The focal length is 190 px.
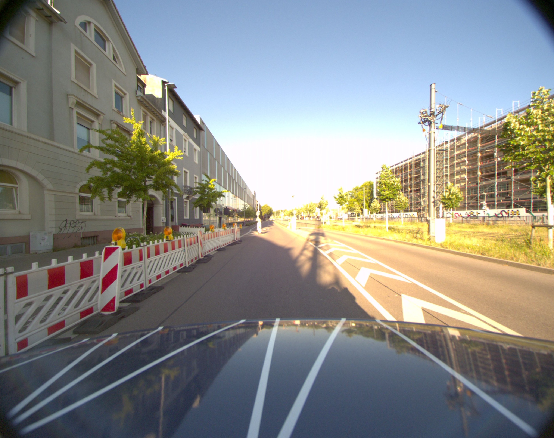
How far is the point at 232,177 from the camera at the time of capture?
179 ft

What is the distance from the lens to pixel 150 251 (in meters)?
4.51

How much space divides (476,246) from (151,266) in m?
11.4

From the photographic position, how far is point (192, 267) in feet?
22.0

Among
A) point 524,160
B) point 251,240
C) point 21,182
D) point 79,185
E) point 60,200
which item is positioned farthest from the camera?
point 251,240

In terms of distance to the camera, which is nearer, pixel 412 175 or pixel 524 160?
pixel 524 160

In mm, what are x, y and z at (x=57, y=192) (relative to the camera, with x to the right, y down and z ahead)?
(-10720, -1383, 9442)

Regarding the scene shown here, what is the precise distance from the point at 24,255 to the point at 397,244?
17.7 meters

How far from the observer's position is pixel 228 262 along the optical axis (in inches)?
308

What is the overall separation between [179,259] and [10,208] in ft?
29.3

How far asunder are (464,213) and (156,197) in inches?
2267

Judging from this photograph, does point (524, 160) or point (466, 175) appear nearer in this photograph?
point (524, 160)

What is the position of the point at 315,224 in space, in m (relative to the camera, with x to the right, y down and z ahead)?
(7.91, 0.72, 41.23)

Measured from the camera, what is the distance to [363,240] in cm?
1367

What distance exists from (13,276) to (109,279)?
237 inches

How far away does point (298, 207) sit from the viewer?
219 ft

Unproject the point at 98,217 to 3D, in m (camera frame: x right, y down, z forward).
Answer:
(-10.74, -0.20, 11.62)

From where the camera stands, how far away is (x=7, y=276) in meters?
5.81

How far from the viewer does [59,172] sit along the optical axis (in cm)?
954

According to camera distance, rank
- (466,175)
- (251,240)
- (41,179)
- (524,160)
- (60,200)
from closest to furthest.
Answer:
(524,160) → (41,179) → (60,200) → (251,240) → (466,175)

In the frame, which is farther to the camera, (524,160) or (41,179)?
(41,179)

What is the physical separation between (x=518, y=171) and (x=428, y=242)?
4.24 meters

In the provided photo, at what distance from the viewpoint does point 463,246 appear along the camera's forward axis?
8360 mm
